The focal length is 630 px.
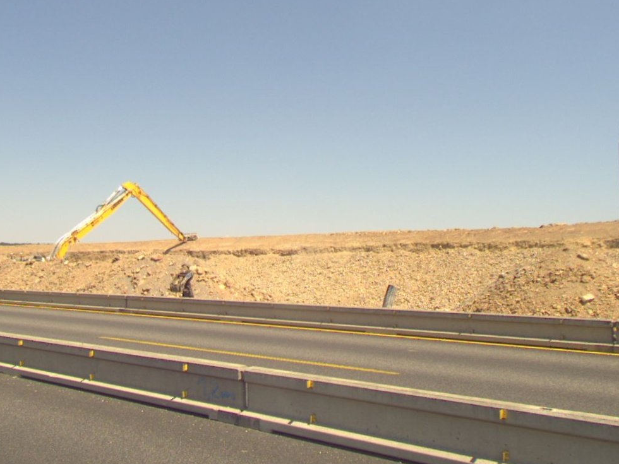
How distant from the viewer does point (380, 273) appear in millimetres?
42913

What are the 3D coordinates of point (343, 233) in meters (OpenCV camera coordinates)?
(2.66, 0.16, 51.36)

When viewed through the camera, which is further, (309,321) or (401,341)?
(309,321)

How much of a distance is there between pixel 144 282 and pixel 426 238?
2449 cm

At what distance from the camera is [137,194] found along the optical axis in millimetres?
53011

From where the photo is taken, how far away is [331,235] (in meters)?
49.4

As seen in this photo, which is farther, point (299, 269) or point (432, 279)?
point (299, 269)

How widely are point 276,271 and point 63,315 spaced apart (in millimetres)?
31437

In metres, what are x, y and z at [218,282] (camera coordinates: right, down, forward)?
(-3.54, 1.89, 24.16)

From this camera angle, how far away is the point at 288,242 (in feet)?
167

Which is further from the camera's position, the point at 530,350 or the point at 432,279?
the point at 432,279

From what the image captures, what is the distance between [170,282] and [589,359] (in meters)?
17.0

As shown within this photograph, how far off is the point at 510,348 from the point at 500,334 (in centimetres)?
84

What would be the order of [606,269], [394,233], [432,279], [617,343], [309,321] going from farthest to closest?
[394,233] > [432,279] > [606,269] > [309,321] > [617,343]

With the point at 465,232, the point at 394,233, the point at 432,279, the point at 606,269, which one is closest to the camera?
the point at 606,269

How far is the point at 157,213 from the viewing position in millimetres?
54992

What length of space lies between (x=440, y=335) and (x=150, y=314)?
801 centimetres

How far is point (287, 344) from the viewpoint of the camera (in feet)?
36.0

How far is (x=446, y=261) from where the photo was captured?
4130 centimetres

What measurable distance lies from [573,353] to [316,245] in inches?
1511

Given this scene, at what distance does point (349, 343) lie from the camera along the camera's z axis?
11.2m

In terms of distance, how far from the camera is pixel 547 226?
133 feet

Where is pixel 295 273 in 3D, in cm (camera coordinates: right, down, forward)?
(-111, 293, 4672)
